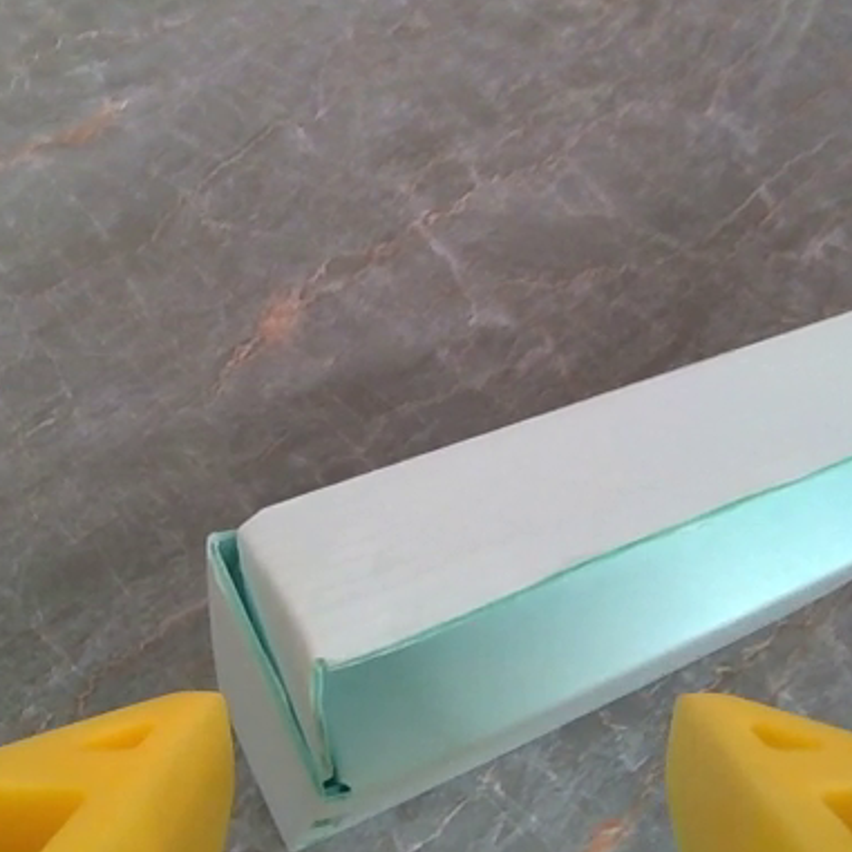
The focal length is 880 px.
**Question:** How far would my fingertips travel in a straight line to get to the half-formed hollow box located at (421, 613)? Measure in metres. Digits only.
**Answer:** 0.015

